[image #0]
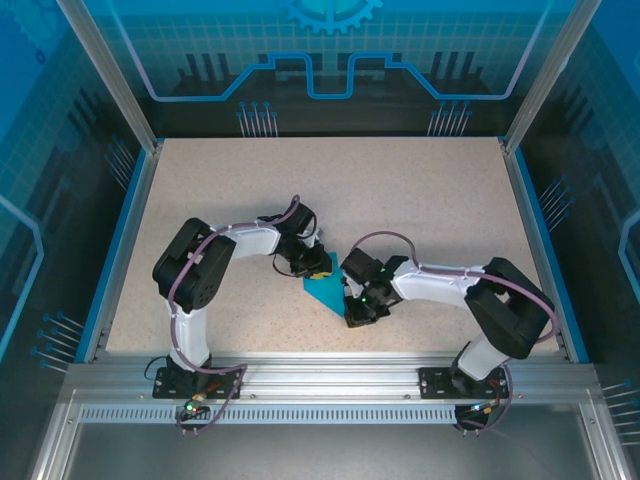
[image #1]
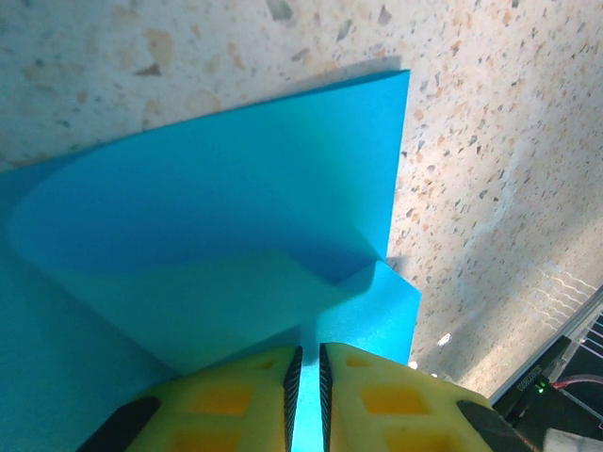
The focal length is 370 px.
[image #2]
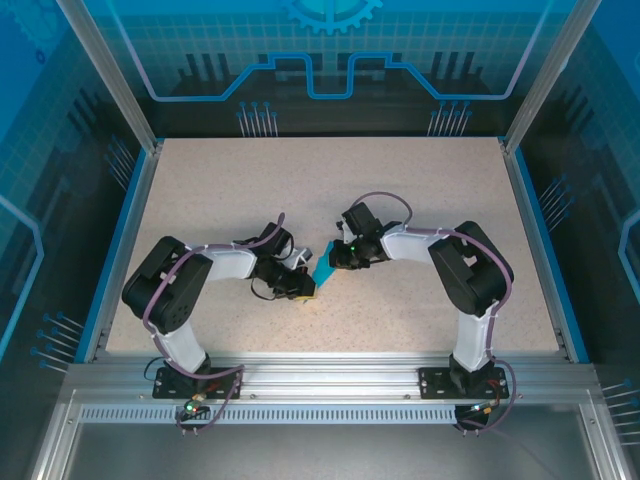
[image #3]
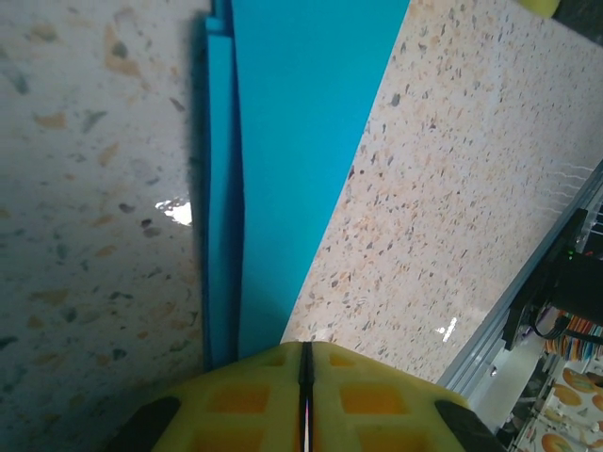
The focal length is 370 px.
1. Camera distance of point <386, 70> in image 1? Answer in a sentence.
Point <386, 70> in image 1 lies at roughly 6.8 centimetres from the camera.
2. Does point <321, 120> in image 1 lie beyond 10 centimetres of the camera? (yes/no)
no
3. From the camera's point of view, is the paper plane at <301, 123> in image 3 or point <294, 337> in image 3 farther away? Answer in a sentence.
Of point <294, 337> in image 3 and the paper plane at <301, 123> in image 3, the one farther from the camera is point <294, 337> in image 3.
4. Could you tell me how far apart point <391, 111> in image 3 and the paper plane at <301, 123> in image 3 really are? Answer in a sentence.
The vector from point <391, 111> in image 3 to the paper plane at <301, 123> in image 3 has a length of 3.4 centimetres.
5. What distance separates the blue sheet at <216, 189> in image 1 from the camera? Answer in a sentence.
The range from the camera to the blue sheet at <216, 189> in image 1 is 5.6 centimetres.
